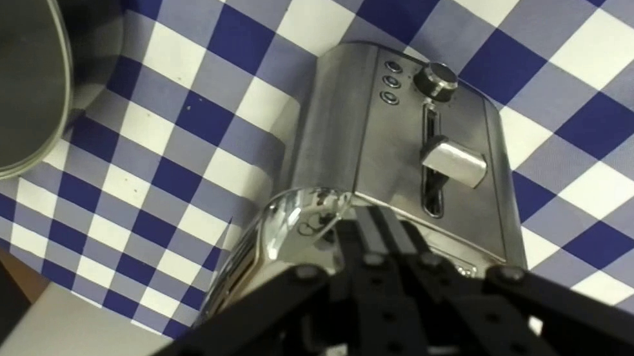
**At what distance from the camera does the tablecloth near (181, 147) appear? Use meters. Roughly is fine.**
It's roughly 0.44m from the lens.

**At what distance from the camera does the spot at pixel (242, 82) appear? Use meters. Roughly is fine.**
It's roughly 0.39m from the lens.

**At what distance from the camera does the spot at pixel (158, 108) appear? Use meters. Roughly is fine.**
It's roughly 0.42m from the lens.

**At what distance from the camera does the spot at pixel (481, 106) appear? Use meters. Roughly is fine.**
It's roughly 0.33m from the lens.

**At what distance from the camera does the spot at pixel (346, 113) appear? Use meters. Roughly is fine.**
It's roughly 0.27m from the lens.

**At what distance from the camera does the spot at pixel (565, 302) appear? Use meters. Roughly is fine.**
It's roughly 0.11m from the lens.

